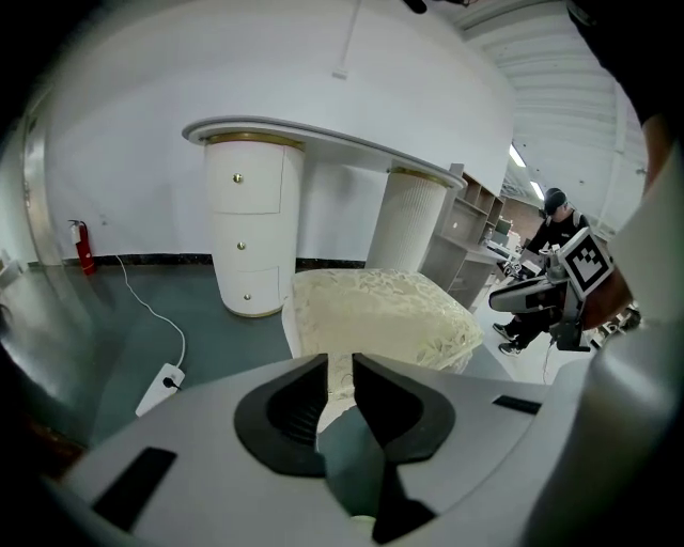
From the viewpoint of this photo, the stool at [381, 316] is 8.9 in away.
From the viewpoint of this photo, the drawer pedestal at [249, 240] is 19.2 in away.
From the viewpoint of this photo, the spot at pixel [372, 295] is 10.3 in away.
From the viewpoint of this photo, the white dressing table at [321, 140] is 15.5 in away.
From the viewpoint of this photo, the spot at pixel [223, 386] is 2.4 in away.
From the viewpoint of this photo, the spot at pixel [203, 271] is 31.6 in away.
